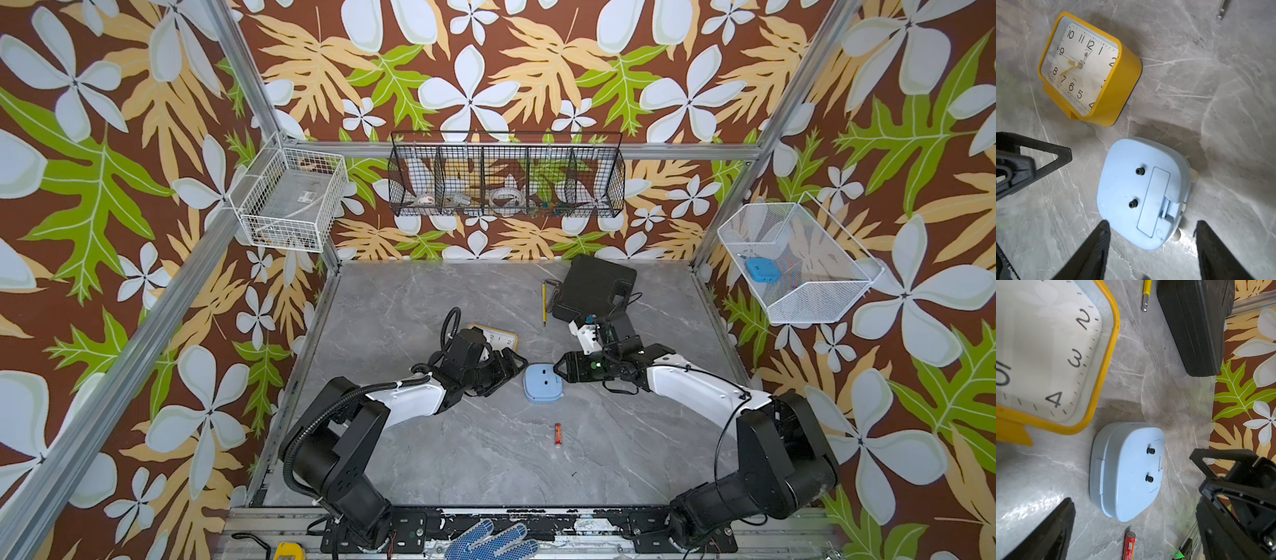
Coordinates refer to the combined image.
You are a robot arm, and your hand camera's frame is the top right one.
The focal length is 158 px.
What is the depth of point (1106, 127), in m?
0.23
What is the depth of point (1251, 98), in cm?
14.8
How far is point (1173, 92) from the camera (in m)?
0.18
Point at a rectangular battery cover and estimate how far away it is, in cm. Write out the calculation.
Location: (1154, 198)
Edges: (1145, 233), (1163, 169)
Size in pixels = sqrt((1163 - 1145)^2 + (233 - 169)^2) = 66 px
True size ≈ 5.8 cm
Distance = focal length * true size / size in pixels = 158 * 5.8 / 66 = 13.9 cm
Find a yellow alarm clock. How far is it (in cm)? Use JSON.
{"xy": [1086, 70], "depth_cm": 21.0}
